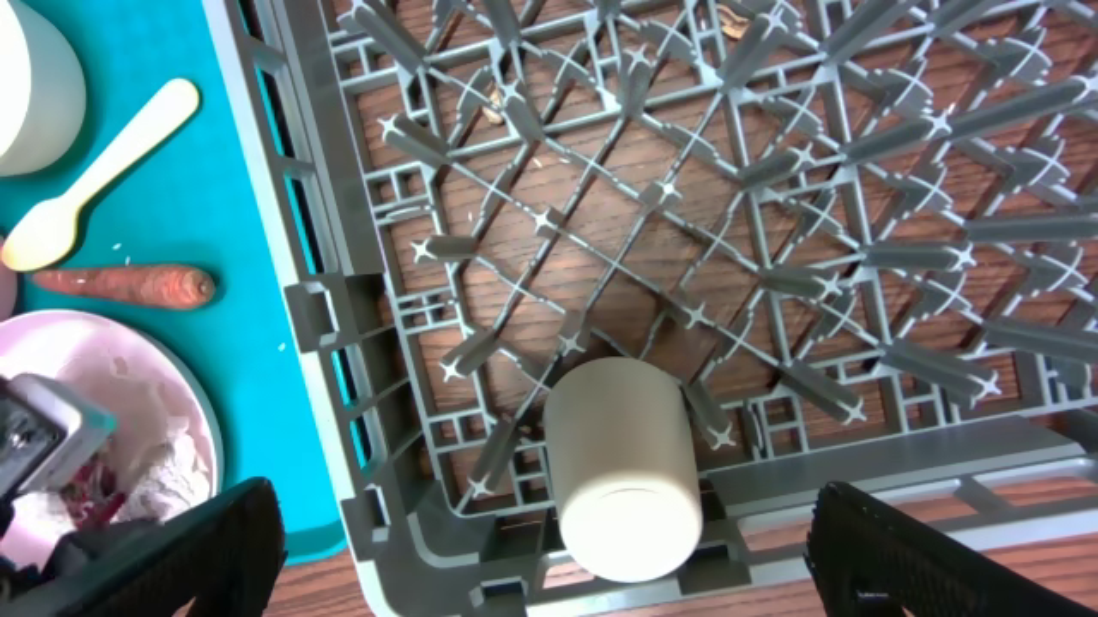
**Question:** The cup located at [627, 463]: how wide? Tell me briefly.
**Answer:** About 0.064 metres, judging by the image.

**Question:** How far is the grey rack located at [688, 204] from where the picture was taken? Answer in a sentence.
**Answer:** It's 0.306 metres away.

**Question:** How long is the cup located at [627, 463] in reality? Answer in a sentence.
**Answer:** My estimate is 0.102 metres.

